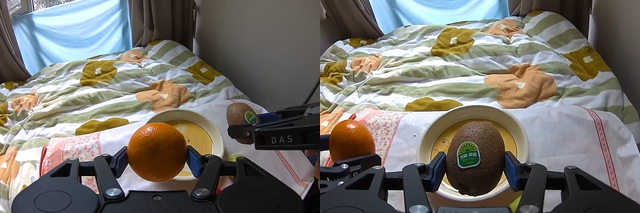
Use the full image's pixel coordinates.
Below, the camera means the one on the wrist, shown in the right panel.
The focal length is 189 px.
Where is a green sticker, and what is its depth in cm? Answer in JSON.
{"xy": [475, 157], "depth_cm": 12.3}
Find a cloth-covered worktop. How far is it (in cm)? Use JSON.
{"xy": [558, 132], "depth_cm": 35.0}
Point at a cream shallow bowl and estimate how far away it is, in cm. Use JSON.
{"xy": [520, 129], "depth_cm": 33.1}
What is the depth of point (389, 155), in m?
0.375
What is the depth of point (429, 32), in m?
1.087
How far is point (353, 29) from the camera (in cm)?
129.7
